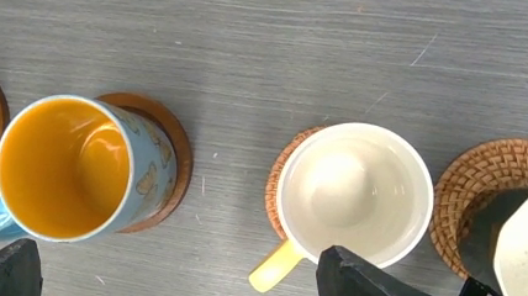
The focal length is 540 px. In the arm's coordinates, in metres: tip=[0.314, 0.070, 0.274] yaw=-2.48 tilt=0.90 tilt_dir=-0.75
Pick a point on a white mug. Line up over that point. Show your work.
White mug: pixel (357, 195)
Spot straight below the gripper: (250, 216)
Gap right in the image ≈ 0.071 m
Gap up in the image ≈ 0.015 m
Image right, in the arm's axes = (cos(yaw), sin(yaw)) = (cos(-2.48), sin(-2.48)) = (-0.789, -0.614)
Image up, in the arm's axes = (-sin(yaw), cos(yaw)) = (0.614, -0.789)
Move = gap right × image right + gap up × image up = 0.071 × (-0.789, -0.614) + 0.015 × (0.614, -0.789) = (-0.047, -0.055) m
Goal = tip + move = (0.314, 0.070) + (-0.047, -0.055) = (0.267, 0.015) m
Length of the move = √((-0.047)² + (-0.055)²) = 0.072 m
Lined up before moving (within 0.02 m)? 0.072 ≥ 0.02, so no
